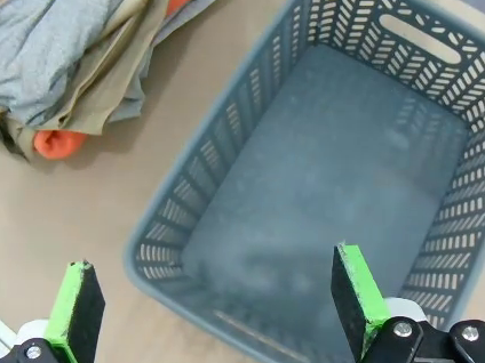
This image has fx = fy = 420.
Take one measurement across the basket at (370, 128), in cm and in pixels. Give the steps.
Real size ≈ 22.1 cm
Opposite edges: (215, 106), (483, 262)
Size in pixels = √((483 - 215)² + (262 - 106)²) = 310 px
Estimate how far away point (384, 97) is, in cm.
43.2
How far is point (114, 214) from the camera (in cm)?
38.4
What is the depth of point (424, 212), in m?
0.403
